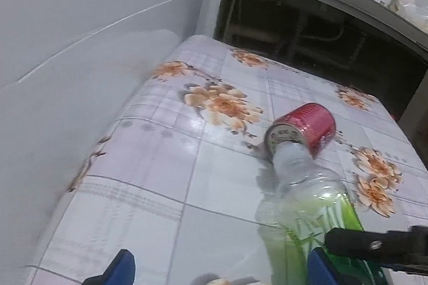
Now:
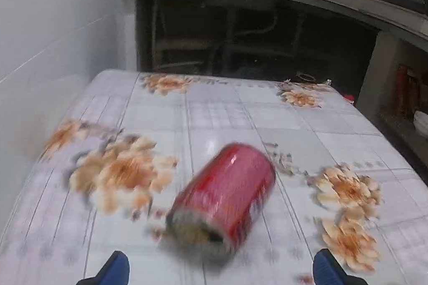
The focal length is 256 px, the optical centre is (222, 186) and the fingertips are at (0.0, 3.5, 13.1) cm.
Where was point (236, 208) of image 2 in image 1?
[315, 133]
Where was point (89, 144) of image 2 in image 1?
[197, 80]
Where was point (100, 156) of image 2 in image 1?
[206, 90]
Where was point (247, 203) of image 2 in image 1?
[320, 134]
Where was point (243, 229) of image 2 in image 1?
[316, 148]
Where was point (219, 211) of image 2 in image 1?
[306, 130]
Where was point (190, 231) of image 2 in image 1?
[283, 141]
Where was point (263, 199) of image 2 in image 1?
[328, 140]
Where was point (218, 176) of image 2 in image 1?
[305, 114]
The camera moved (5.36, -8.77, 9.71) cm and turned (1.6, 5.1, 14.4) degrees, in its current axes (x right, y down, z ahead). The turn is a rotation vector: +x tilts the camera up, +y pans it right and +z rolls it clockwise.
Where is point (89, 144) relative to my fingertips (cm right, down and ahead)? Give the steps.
Match in image 1: (197, 80)
Lens distortion: too large to triangulate
Estimated depth ~ 29.2 cm
Right of the camera ~ -16.8 cm
Down from the camera ~ -5.3 cm
From the fingertips = (right, down, depth) - fingertips = (-16.8, -5.3, 29.2) - (0.0, 3.5, 13.1) = (-16.8, -8.8, 16.1) cm
Between the fingers? no
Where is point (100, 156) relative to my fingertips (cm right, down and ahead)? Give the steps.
Match in image 1: (206, 90)
Lens distortion: too large to triangulate
Estimated depth ~ 28.2 cm
Right of the camera ~ -14.5 cm
Down from the camera ~ -3.6 cm
From the fingertips = (right, down, depth) - fingertips = (-14.5, -3.6, 28.2) - (0.0, 3.5, 13.1) = (-14.5, -7.1, 15.1) cm
Between the fingers? no
